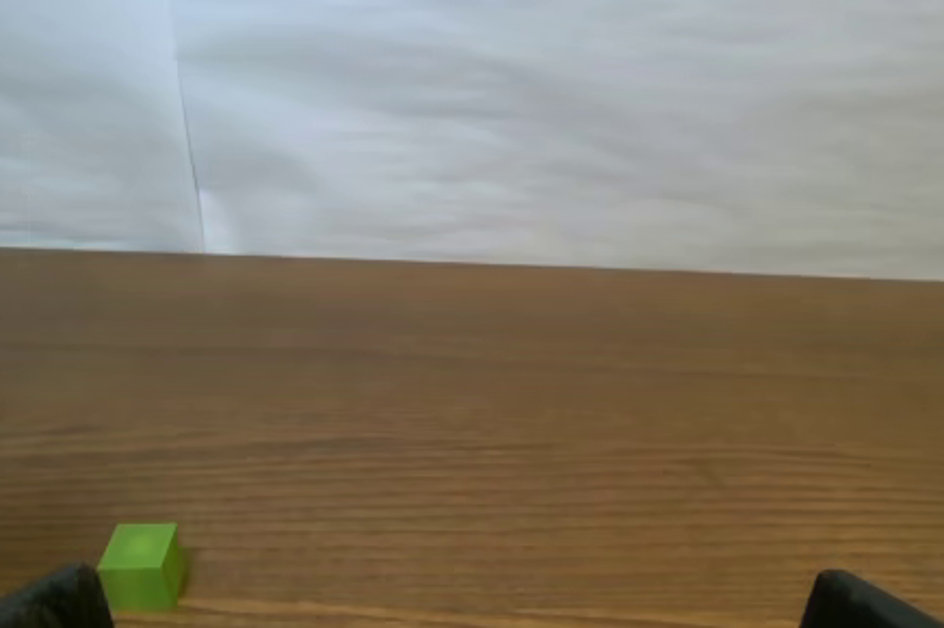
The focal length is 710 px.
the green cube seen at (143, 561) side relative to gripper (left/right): left
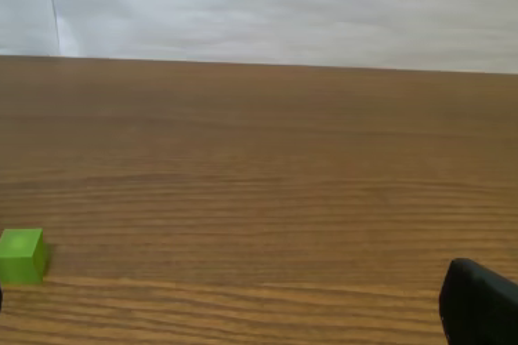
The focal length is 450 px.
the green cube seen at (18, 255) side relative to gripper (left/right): left
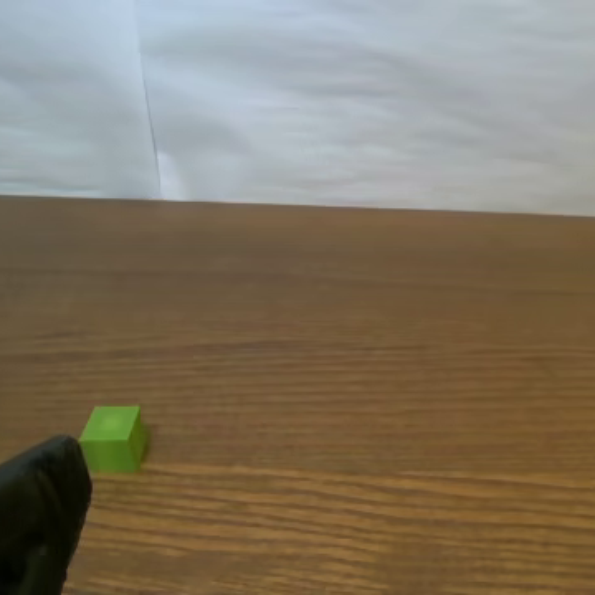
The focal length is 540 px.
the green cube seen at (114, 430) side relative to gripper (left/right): left
